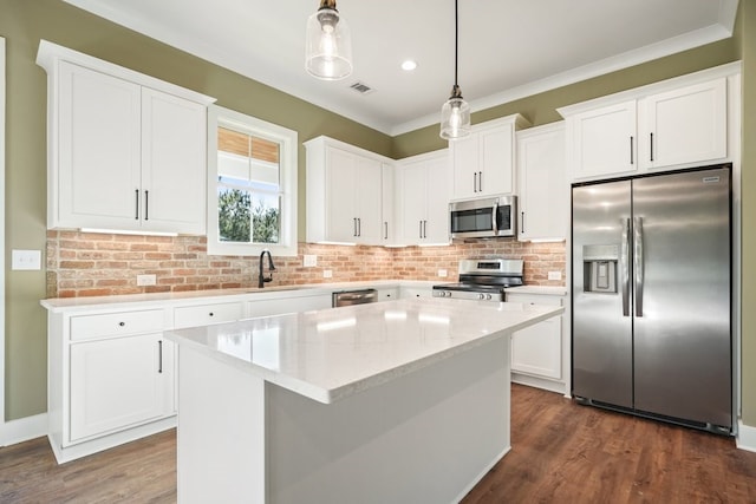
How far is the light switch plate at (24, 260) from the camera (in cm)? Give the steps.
Edges: (11, 260), (41, 260)
True span ≈ 19.8 cm
Span in the image = 41 − 11 = 30 px
Focal length ≈ 380 px
Distance from the camera = focal length × true span ÷ span in the image = 380 × 19.8 ÷ 30 = 250.8 cm
